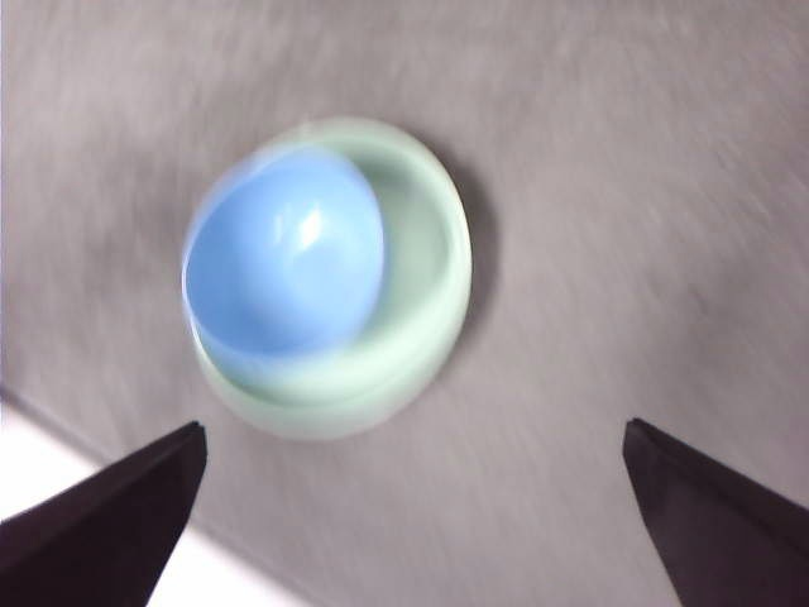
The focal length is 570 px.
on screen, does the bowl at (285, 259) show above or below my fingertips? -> The bowl at (285, 259) appears above the fingertips in the photo.
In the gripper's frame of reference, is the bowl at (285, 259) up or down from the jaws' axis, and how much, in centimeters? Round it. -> For the arm to point straight at the bowl at (285, 259), its up/down shift in the end effector's frame is 4 cm down.
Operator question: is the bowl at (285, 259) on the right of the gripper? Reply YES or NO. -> NO
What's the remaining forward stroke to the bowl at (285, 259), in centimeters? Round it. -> The along-axis distance from the fingertips to the bowl at (285, 259) works out to 26 cm.
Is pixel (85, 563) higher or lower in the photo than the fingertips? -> In the photo, pixel (85, 563) appears lower than the fingertips.
